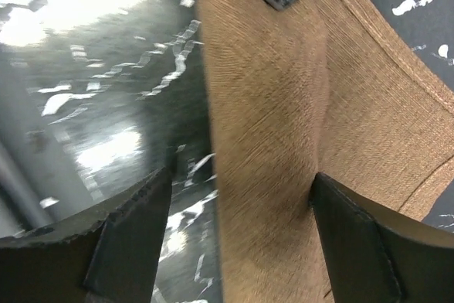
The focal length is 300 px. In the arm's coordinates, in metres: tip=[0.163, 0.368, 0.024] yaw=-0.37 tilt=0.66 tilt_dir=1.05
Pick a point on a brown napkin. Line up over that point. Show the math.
Brown napkin: at (394, 135)
Going straight down, the gripper lands at: (238, 178)
Gap right in the picture ≈ 0.087 m
Gap up in the picture ≈ 0.017 m
Picture right, in the arm's axes = (cos(yaw), sin(yaw)) = (cos(-0.37), sin(-0.37)) = (0.932, -0.362)
Picture up, in the arm's axes = (-sin(yaw), cos(yaw)) = (0.362, 0.932)
Move = gap right · picture right + gap up · picture up = 0.087 · (0.932, -0.362) + 0.017 · (0.362, 0.932) = (0.087, -0.016) m
Target = tip + move = (0.163, 0.368) + (0.087, -0.016) = (0.250, 0.352) m
Distance to move = √(0.087² + (-0.016)²) = 0.088 m
Lined up to begin with (within 0.02 m)? 0.088 ≥ 0.02, so no
